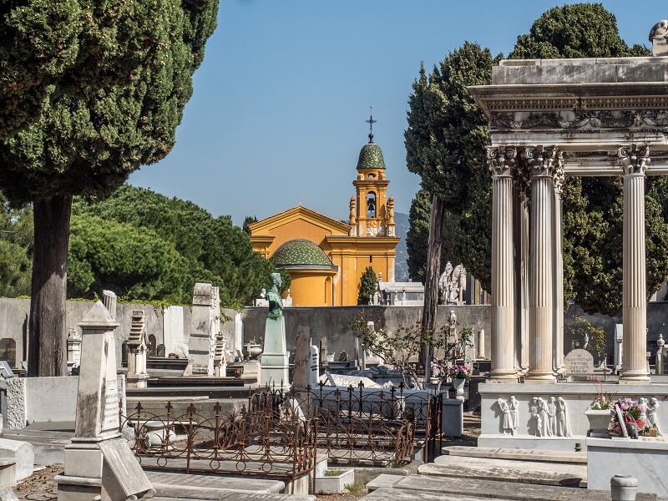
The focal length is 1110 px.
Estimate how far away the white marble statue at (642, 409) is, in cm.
1557.0
